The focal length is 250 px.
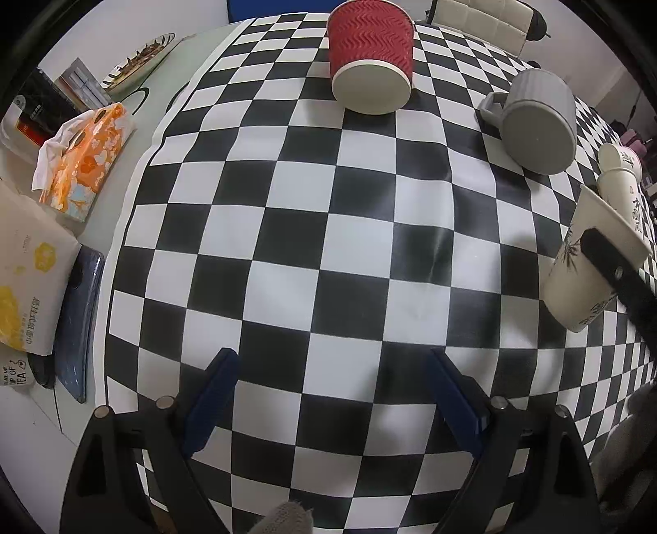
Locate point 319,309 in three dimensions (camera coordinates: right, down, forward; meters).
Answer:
(-0.006, 0.019, 0.155)

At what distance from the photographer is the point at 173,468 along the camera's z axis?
0.134 ft

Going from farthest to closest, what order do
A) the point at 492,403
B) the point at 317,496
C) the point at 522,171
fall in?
the point at 522,171, the point at 317,496, the point at 492,403

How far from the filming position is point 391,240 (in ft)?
0.532

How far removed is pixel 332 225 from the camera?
0.165 metres

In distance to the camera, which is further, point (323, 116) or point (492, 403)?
point (323, 116)

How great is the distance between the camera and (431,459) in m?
0.133

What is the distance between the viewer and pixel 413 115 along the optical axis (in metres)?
0.184

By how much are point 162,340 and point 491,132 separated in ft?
1.128

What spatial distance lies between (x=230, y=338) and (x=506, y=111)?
28.1 centimetres

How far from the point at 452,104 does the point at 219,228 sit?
0.249 metres

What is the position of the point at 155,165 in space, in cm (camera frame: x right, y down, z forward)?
(-16.6, -10.8, 18.1)

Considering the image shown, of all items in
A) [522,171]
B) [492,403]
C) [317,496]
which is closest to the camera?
[492,403]

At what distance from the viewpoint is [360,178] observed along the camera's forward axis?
17.1 cm

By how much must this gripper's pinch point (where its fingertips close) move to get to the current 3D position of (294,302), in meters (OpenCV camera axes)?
(-0.022, -0.020, 0.025)

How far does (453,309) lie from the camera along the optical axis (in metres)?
0.153

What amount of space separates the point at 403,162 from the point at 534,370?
0.196 m

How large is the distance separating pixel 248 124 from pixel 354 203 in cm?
12.3

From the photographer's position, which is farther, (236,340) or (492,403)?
(236,340)

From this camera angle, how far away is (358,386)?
145mm

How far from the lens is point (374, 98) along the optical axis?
0.160 metres

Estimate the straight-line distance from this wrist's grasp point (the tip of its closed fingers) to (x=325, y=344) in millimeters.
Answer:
21

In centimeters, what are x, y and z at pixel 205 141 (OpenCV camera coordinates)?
(-11.1, -12.3, 18.3)

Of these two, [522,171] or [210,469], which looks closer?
[210,469]

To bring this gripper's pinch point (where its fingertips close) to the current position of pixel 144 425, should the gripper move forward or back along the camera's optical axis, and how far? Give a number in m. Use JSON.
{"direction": "back", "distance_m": 0.076}

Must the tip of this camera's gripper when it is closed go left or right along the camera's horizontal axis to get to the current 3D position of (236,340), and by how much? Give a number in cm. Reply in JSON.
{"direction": "left", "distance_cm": 6.0}

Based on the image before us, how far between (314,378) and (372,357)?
0.038 meters
